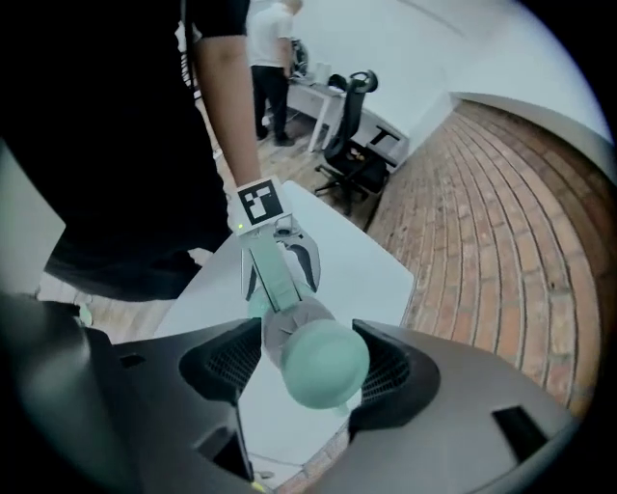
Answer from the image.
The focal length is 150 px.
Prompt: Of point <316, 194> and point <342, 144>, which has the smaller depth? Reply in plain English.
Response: Checking point <316, 194> against point <342, 144>, the one with less depth is point <342, 144>.

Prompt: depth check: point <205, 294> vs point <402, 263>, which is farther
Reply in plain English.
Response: Given point <205, 294> and point <402, 263>, the farther one from the lens is point <402, 263>.

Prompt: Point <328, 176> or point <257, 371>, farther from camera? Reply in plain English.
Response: Between point <257, 371> and point <328, 176>, the one that lies farther from the camera is point <328, 176>.

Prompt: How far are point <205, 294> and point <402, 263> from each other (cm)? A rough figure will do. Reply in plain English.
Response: A string stretched from point <205, 294> to point <402, 263> would measure 75 centimetres.

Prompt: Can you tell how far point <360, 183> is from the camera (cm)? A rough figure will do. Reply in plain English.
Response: The range from the camera to point <360, 183> is 112 centimetres.

